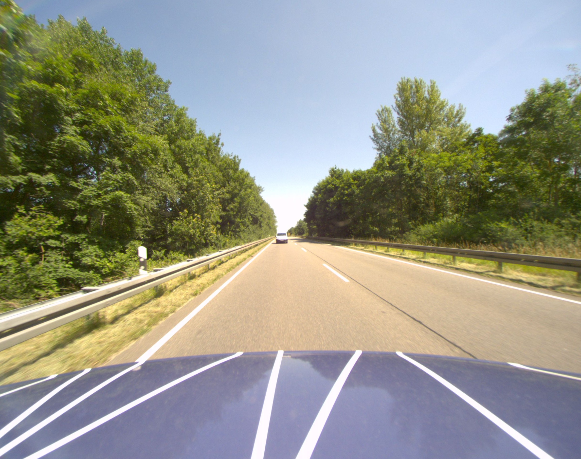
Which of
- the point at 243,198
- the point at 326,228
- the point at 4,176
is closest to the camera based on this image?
the point at 4,176

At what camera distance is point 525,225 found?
1255 centimetres

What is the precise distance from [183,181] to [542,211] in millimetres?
22532

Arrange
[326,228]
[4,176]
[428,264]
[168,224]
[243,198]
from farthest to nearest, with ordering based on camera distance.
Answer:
[326,228] > [243,198] > [168,224] > [428,264] > [4,176]

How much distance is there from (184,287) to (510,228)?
603 inches

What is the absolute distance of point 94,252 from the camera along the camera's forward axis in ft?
29.5

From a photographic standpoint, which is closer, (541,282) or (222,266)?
(541,282)

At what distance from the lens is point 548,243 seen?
1108 centimetres

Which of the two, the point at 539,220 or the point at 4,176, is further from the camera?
the point at 539,220

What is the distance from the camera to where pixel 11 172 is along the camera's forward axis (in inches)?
294

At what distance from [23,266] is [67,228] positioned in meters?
4.05

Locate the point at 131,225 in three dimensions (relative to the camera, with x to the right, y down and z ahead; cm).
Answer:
(-823, -18, 1154)

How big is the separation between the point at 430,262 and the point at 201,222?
14228mm

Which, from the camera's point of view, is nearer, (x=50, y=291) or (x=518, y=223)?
(x=50, y=291)

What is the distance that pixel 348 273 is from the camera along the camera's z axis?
912cm

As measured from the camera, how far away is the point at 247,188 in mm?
29177

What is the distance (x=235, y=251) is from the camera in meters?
13.6

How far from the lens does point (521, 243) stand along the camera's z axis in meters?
12.1

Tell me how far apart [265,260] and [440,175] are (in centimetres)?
2088

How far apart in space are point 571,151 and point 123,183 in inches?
848

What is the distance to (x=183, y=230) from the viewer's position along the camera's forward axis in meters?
16.3

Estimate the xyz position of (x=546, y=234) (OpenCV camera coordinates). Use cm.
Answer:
(1241, 27, 1182)

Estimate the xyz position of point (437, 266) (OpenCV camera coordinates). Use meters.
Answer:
(6.36, 1.61, 10.31)
